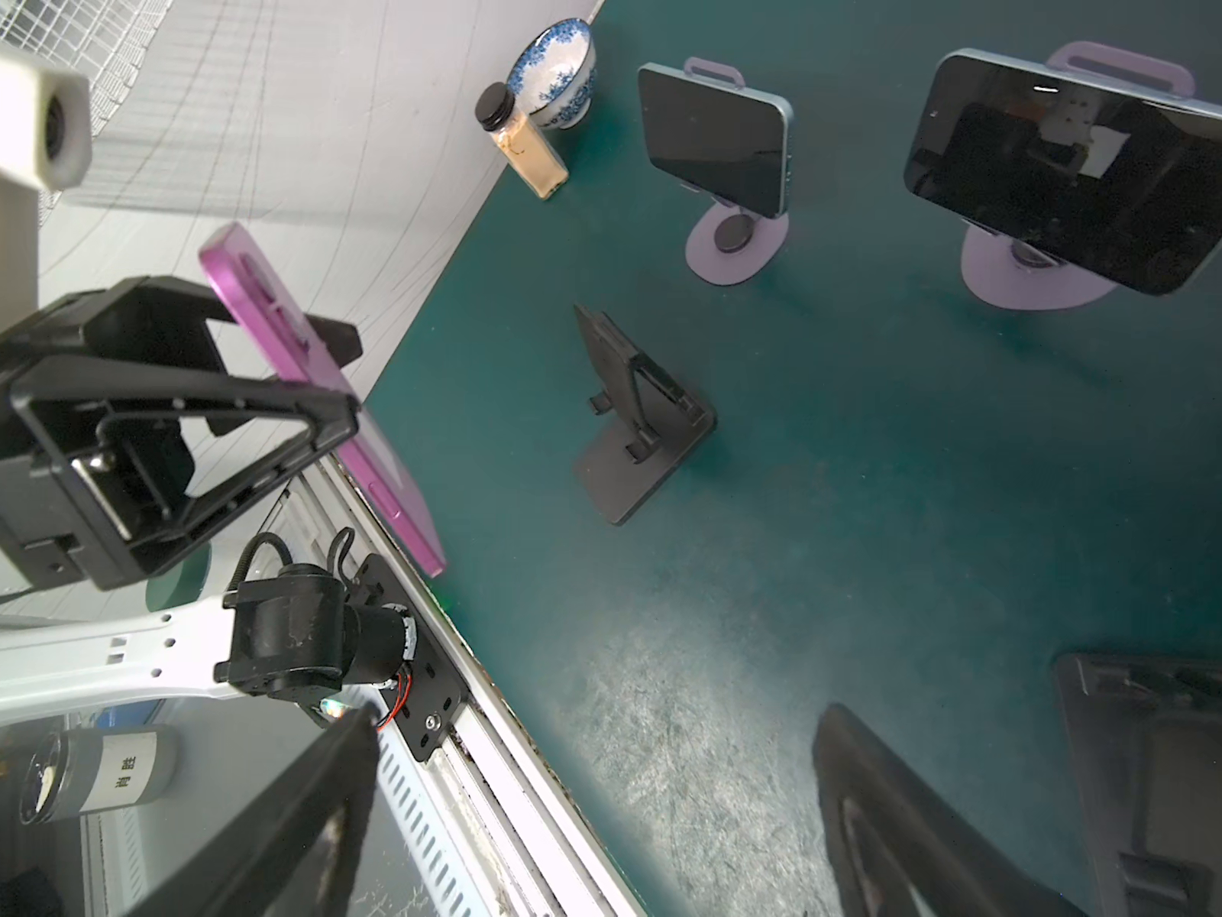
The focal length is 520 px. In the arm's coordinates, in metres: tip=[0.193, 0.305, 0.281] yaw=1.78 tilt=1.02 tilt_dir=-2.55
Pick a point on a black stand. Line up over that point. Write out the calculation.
Black stand: pixel (635, 422)
Spot straight below the gripper: (830, 711)
Gap right in the image ≈ -0.082 m
Gap up in the image ≈ 0.168 m
Image right, in the arm's axes = (cos(yaw), sin(yaw)) = (cos(1.78), sin(1.78)) = (-0.208, 0.978)
Image up, in the arm's axes = (-sin(yaw), cos(yaw)) = (-0.978, -0.208)
Move = gap right × image right + gap up × image up = -0.082 × (-0.208, 0.978) + 0.168 × (-0.978, -0.208) = (-0.147, -0.115) m
Target = tip + move = (0.193, 0.305) + (-0.147, -0.115) = (0.046, 0.190) m
Distance to move = √((-0.147)² + (-0.115)²) = 0.187 m
Lined up before moving (within 0.02 m)? 0.187 ≥ 0.02, so no
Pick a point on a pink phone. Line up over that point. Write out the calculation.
Pink phone: pixel (399, 490)
Spot straight below the gripper: (830, 711)
Gap right in the image ≈ -0.113 m
Gap up in the image ≈ 0.078 m
Image right, in the arm's axes = (cos(yaw), sin(yaw)) = (cos(1.78), sin(1.78)) = (-0.208, 0.978)
Image up, in the arm's axes = (-sin(yaw), cos(yaw)) = (-0.978, -0.208)
Move = gap right × image right + gap up × image up = -0.113 × (-0.208, 0.978) + 0.078 × (-0.978, -0.208) = (-0.053, -0.127) m
Target = tip + move = (0.193, 0.305) + (-0.053, -0.127) = (0.140, 0.178) m
Distance to move = √((-0.053)² + (-0.127)²) = 0.138 m
Lined up before moving (within 0.02 m)? 0.138 ≥ 0.02, so no
